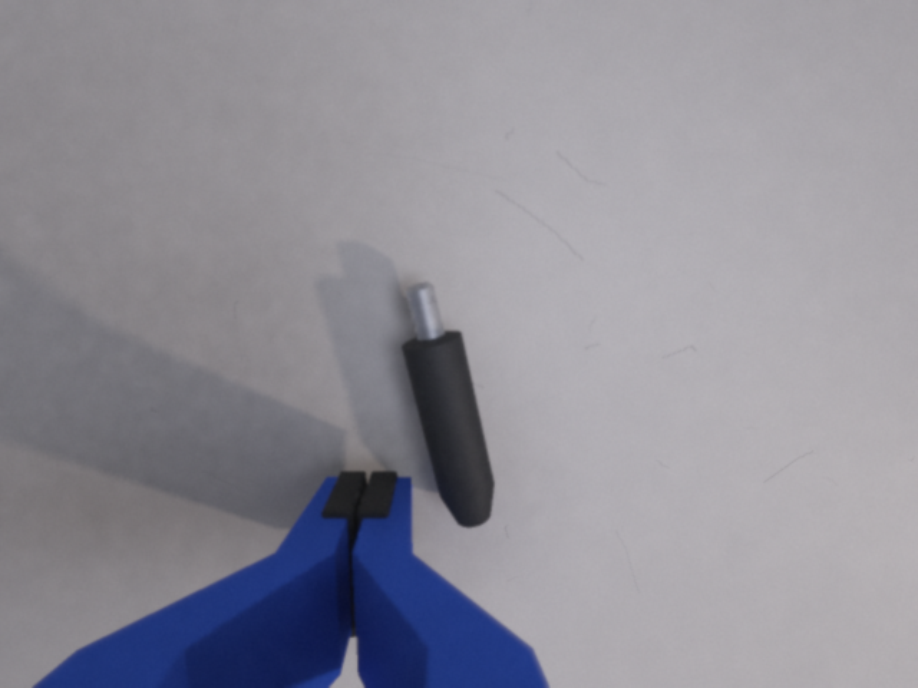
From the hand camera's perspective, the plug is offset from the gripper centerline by 2.7 cm up.
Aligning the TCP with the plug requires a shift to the right.
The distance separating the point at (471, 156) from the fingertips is 7.7 cm.
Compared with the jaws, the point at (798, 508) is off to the right.
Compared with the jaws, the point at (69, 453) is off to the left.
